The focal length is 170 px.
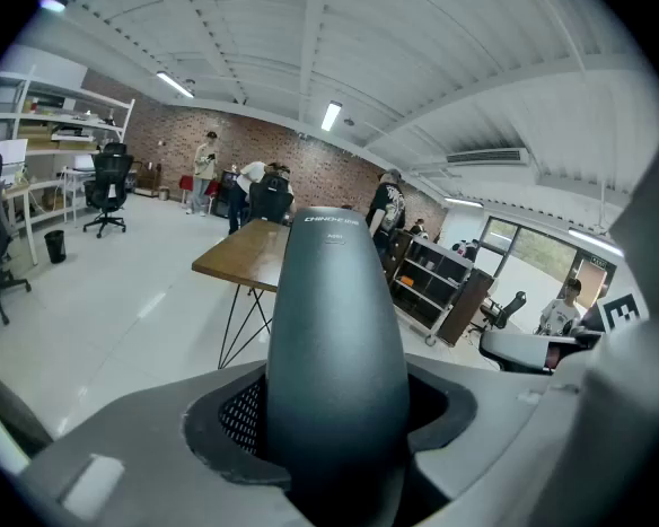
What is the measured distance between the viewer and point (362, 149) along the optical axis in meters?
3.559

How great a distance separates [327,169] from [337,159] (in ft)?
1.133

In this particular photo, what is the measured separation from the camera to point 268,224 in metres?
1.222

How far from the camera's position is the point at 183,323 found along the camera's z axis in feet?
2.962

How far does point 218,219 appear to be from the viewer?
10.290 feet

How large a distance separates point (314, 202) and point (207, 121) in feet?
10.823

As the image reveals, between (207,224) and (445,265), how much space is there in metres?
3.863

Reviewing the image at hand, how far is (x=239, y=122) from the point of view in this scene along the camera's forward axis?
2898mm

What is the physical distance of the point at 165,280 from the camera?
3.716 ft

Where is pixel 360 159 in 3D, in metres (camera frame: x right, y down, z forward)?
(0.751, -2.478, 3.666)

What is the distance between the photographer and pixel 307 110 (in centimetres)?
276.3

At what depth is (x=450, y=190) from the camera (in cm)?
372.5

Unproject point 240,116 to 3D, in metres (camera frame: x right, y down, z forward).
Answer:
(-1.972, -3.328, 2.851)

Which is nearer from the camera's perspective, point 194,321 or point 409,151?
point 194,321

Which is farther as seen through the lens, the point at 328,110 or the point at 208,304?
the point at 328,110

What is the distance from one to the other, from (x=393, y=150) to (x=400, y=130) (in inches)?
43.99

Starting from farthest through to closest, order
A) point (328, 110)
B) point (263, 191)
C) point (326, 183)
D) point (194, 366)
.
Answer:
point (326, 183), point (328, 110), point (263, 191), point (194, 366)

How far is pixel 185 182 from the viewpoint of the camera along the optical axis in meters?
2.711

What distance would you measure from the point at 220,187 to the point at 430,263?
4091 millimetres

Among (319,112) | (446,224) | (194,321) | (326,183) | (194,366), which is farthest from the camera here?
(446,224)

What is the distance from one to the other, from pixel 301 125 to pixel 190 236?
3228 mm

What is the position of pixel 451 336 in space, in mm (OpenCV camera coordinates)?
(1318, 786, 1527)

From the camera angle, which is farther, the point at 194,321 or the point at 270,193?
the point at 270,193
